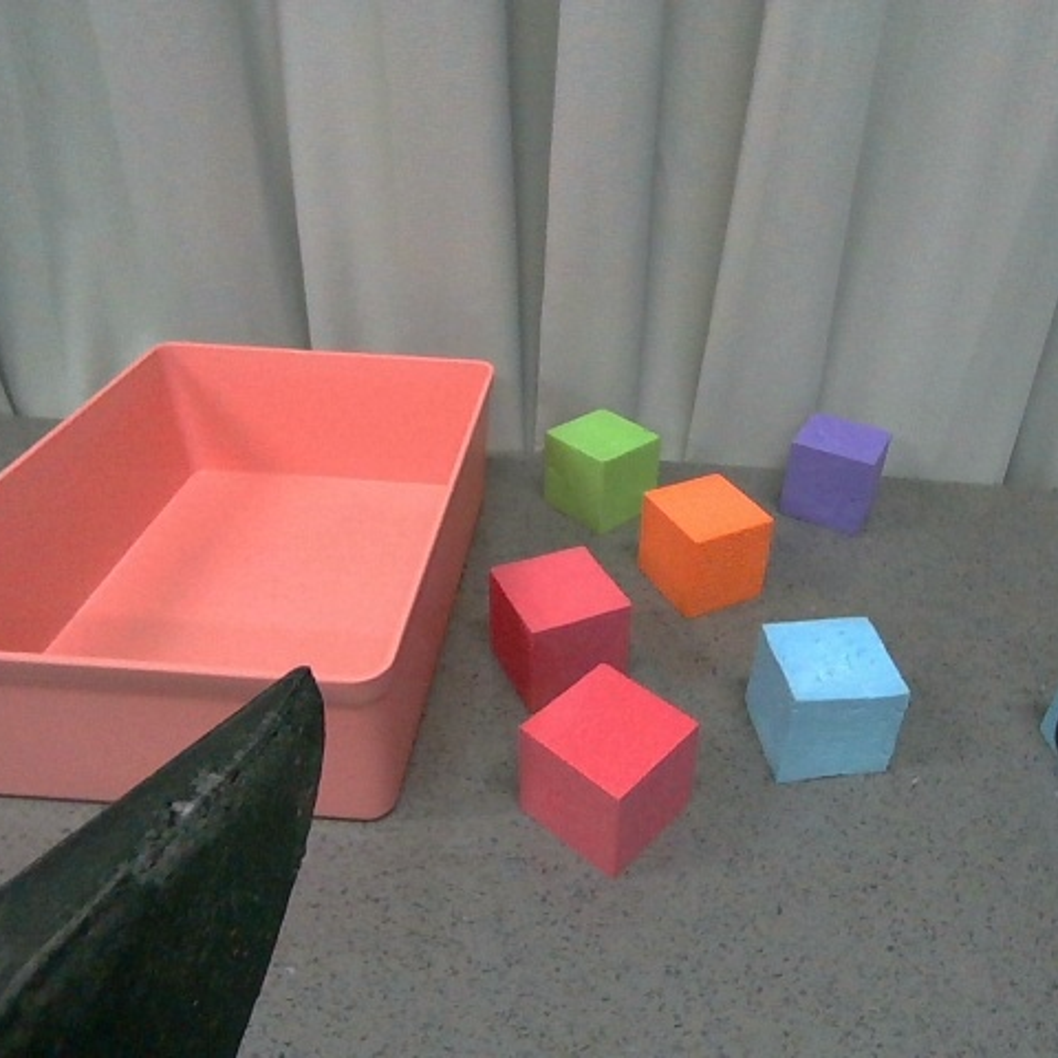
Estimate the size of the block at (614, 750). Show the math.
True size: about 7.9 cm
Endpoints: (553, 831), (656, 696)
Apparent size = sqrt((656 - 553)^2 + (831 - 696)^2) = 170 px
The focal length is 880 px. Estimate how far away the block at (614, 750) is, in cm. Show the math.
Depth = focal length * true size / apparent size = 880 * 7.9 / 170 = 40.9 cm
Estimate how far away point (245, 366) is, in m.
0.627
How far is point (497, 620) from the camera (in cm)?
50.1
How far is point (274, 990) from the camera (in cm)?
35.0
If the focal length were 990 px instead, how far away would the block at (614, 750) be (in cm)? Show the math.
Depth = focal length * true size / apparent size = 990 * 7.9 / 170 = 46.0 cm
